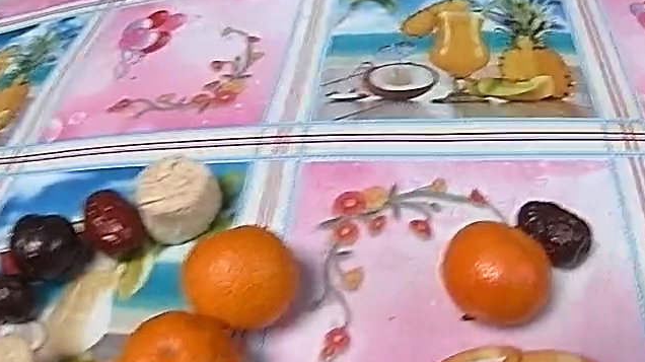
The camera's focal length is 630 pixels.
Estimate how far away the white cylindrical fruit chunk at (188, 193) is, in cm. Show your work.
Physical size ≈ 3.1 cm
Endpoints: (141, 217), (216, 179)
Size in the image = √((216 − 141)² + (217 − 179)²) = 84 px
Depth = focal length × physical size / size in the image = 630 × 3.1 / 84 = 23.2 cm
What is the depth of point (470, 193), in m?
0.234
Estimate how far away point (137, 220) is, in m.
0.224
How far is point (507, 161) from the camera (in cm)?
24.3
